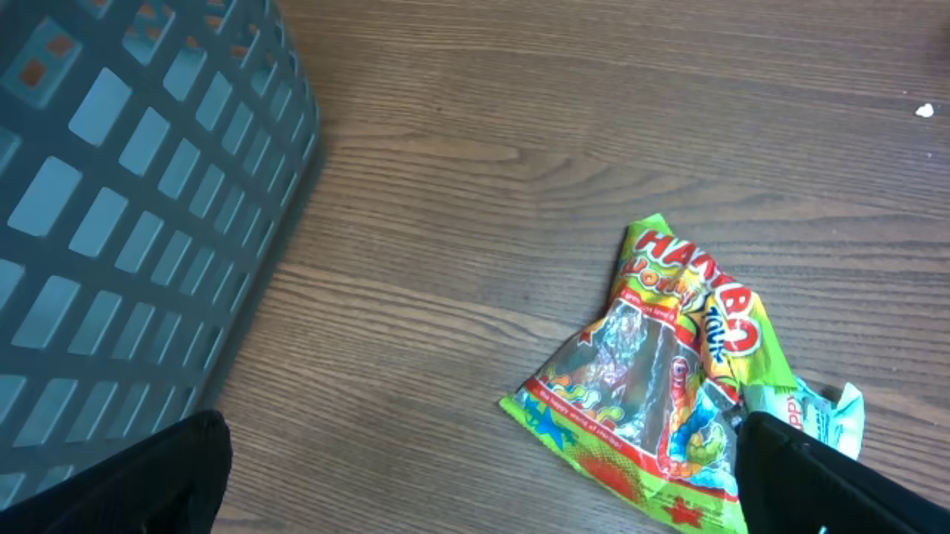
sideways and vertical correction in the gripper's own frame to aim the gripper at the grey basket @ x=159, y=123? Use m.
left 0.132 meters; up 0.039 meters
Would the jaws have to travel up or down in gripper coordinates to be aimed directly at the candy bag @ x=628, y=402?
down
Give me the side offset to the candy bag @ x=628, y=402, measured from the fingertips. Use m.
right 0.084 meters
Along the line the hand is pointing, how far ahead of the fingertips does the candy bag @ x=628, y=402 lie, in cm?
13.6 centimeters
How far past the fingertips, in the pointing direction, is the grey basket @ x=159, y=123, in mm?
133 millimeters
